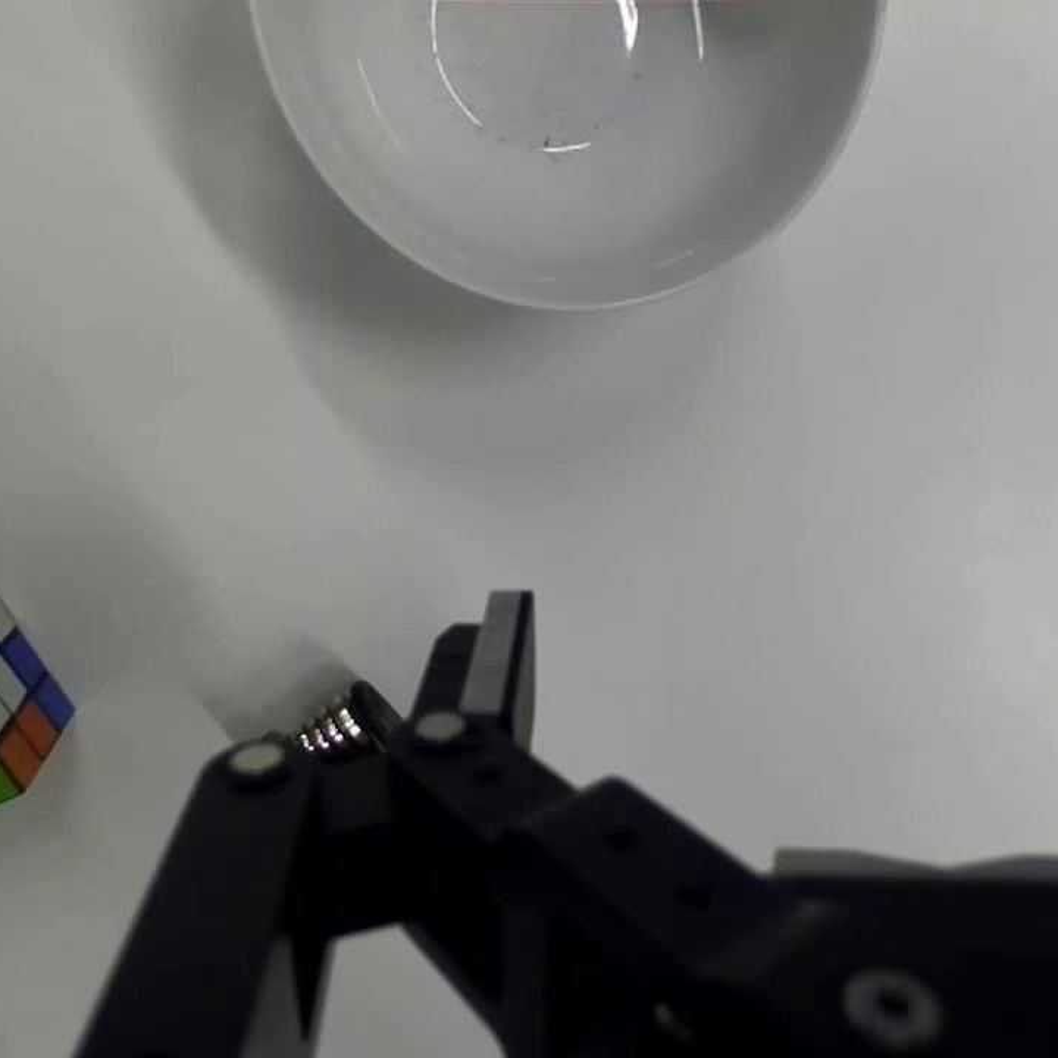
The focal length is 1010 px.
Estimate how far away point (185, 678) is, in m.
0.360
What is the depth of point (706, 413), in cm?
36.3
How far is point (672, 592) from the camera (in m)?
0.384
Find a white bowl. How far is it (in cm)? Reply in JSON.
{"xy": [573, 160], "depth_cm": 31.4}
